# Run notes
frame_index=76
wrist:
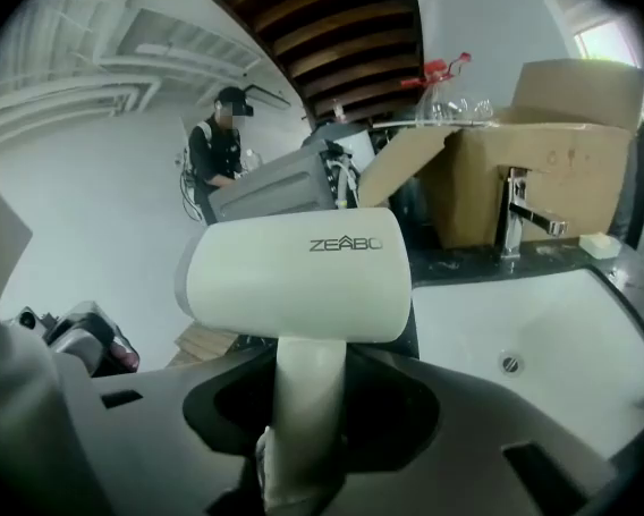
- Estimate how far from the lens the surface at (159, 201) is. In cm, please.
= 127.6
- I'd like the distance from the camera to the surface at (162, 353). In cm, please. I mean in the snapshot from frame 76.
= 115.3
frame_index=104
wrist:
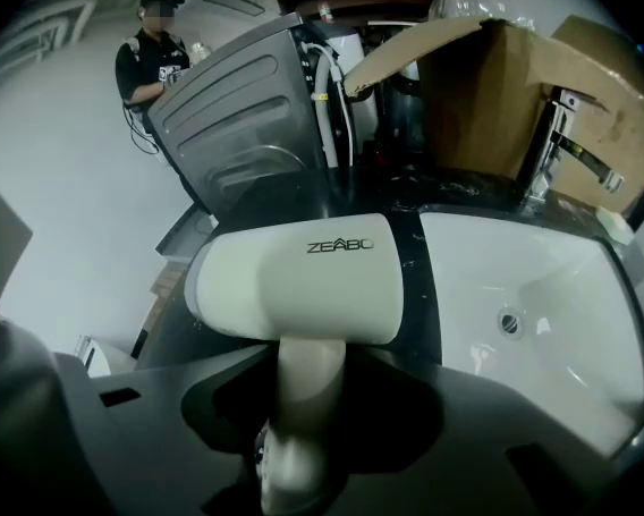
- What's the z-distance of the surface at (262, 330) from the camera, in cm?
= 8.0
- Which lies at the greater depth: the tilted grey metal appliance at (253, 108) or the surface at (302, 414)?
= tilted grey metal appliance at (253, 108)
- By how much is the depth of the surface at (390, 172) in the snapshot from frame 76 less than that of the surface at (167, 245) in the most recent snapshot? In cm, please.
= 95.5
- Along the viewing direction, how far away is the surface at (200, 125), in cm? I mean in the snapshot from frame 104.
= 34.1
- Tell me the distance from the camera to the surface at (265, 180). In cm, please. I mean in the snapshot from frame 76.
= 51.4
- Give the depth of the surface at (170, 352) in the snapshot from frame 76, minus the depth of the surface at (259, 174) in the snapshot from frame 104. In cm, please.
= 77.0
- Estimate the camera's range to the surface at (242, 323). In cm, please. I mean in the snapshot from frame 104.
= 7.9
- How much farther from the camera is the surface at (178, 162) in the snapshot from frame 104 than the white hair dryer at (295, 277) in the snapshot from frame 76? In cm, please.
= 36.9
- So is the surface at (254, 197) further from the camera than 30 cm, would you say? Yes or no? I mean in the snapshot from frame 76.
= yes
